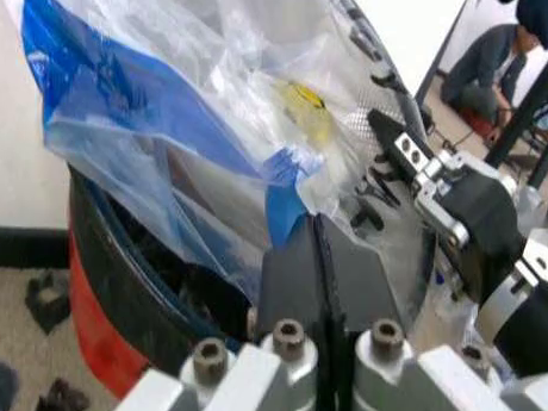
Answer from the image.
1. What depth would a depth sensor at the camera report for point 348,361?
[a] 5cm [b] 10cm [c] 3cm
[b]
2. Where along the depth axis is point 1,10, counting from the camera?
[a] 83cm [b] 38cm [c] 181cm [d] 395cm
[b]
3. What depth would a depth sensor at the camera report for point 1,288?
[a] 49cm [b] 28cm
[a]
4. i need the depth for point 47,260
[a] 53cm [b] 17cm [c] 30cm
[a]
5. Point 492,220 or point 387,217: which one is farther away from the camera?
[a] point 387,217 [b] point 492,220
[a]
